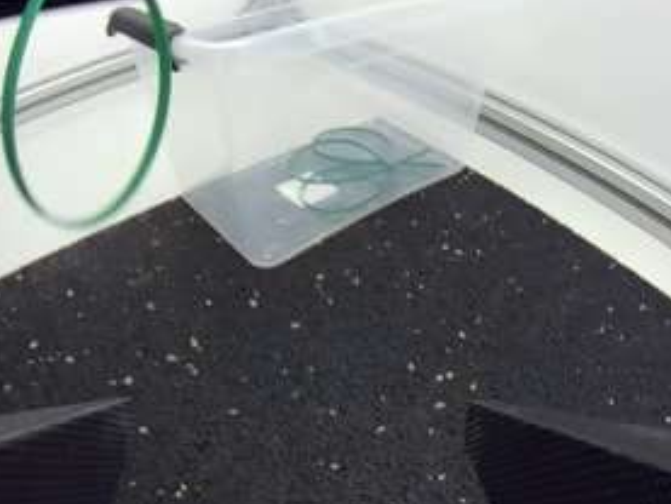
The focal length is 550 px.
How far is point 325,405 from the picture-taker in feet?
1.018

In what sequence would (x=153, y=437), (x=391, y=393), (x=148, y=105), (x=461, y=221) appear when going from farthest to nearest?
(x=148, y=105) > (x=461, y=221) > (x=391, y=393) > (x=153, y=437)

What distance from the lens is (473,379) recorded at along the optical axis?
1.056 feet

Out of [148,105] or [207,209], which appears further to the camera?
[148,105]

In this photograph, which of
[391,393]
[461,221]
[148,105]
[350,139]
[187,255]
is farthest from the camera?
[148,105]

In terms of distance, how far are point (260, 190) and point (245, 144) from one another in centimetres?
4.1

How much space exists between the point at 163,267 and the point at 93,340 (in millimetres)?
82

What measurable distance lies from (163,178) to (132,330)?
20.6cm

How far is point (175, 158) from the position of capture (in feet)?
1.386

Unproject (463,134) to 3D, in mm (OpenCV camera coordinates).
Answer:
(113, -103, 467)

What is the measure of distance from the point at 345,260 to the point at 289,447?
0.158 m

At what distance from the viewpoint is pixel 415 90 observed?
0.390 meters

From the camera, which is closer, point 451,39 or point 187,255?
point 451,39

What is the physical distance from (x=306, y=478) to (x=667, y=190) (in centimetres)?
40.7

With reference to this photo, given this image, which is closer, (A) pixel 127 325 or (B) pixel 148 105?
(A) pixel 127 325

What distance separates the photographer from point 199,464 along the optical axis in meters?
0.279

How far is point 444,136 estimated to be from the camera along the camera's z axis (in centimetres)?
45.1

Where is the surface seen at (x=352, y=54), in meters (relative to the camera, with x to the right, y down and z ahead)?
(0.011, -0.123, 0.328)

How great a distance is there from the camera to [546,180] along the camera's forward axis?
515 millimetres

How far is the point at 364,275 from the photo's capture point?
1.296 ft

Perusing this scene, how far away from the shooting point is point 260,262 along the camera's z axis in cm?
39.8

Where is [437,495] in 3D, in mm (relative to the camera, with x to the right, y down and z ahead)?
(54, 126, 265)

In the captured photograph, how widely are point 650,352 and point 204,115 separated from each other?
0.332 meters
